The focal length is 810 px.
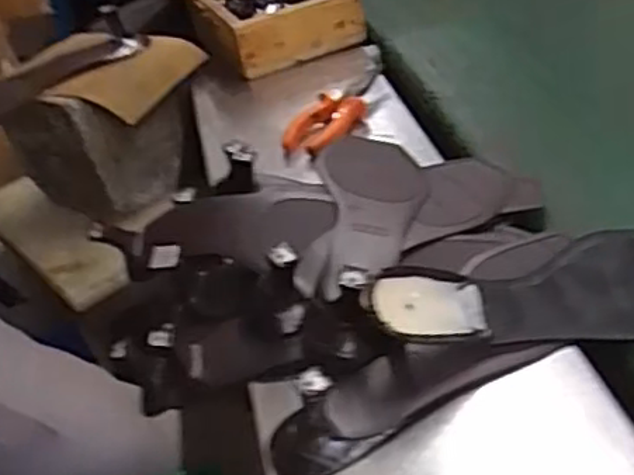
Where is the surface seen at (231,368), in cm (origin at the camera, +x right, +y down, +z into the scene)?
(-5.4, 8.4, 52.4)

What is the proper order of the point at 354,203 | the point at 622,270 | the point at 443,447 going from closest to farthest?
the point at 443,447
the point at 622,270
the point at 354,203

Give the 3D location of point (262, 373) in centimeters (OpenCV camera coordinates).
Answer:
(-3.3, 8.6, 51.4)

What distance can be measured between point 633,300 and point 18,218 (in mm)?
721

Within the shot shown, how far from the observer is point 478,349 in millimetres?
476

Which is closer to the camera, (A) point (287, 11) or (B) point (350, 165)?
(B) point (350, 165)

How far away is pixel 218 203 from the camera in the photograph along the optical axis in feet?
1.956

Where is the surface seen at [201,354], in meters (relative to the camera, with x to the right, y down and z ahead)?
(-0.074, 0.077, 0.536)

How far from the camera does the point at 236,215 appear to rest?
58.3cm

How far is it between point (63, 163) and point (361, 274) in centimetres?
53.7

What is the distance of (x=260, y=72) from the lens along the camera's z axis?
2.979ft

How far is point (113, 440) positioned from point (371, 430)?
0.374m

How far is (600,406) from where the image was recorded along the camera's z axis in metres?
0.436

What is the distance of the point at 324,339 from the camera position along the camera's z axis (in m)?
0.505

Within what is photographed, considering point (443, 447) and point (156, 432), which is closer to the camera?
point (443, 447)

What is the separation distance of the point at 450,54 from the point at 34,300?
53.2cm

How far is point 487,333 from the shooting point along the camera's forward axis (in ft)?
1.570

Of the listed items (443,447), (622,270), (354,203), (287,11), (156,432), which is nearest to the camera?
(443,447)

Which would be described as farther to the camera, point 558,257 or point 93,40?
point 93,40

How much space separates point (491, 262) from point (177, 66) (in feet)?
1.651

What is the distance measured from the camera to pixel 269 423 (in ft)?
1.563

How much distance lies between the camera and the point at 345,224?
56.1 centimetres

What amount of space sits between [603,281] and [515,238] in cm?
7.1
